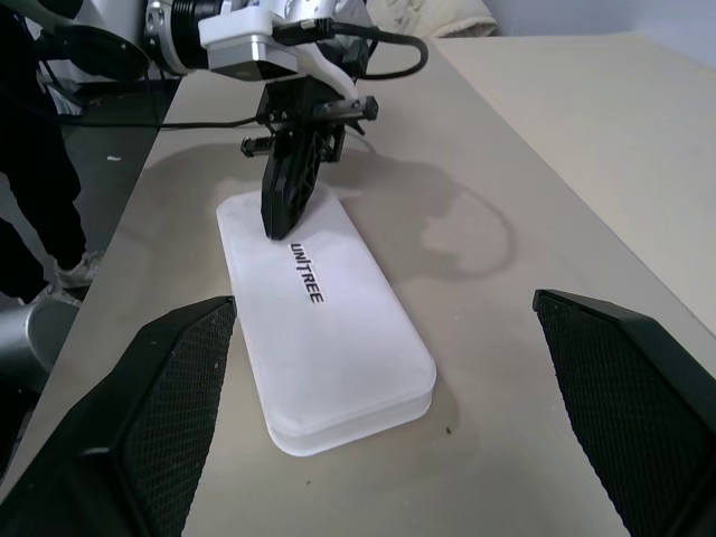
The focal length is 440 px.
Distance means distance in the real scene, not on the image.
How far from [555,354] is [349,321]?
6.41 inches

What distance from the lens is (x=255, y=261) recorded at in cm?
28.2

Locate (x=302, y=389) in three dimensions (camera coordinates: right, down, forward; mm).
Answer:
(-24, 59, 217)

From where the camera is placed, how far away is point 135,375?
2.53 inches

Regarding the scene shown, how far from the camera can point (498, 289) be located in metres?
0.289

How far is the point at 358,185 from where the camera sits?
0.380 m

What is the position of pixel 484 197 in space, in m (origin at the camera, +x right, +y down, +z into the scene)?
(0.111, -0.060, 0.367)

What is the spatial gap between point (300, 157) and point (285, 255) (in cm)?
6.7

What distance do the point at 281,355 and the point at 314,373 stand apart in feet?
0.068

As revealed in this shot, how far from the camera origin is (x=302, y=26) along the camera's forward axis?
0.231 m

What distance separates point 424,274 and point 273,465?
0.155 meters

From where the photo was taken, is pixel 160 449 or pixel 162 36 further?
pixel 162 36

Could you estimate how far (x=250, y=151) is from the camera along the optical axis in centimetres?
33.2

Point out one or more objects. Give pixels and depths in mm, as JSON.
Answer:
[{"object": "case", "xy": [346, 348], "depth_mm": 236}]

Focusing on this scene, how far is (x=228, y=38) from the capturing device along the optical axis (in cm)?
23.2

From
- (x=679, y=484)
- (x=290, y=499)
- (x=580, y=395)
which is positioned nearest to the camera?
(x=679, y=484)

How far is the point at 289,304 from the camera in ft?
0.840

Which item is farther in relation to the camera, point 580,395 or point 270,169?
point 270,169
